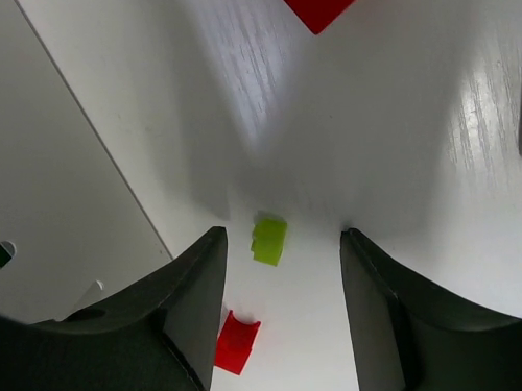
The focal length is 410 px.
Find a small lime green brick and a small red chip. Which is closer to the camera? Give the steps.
Small lime green brick: at (269, 240), depth ≈ 15.2 cm
Small red chip: at (236, 341), depth ≈ 18.6 cm
Depths: 15.2 < 18.6
Closer: small lime green brick
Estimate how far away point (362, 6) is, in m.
0.106
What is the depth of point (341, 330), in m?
0.179
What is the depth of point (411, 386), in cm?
6.6
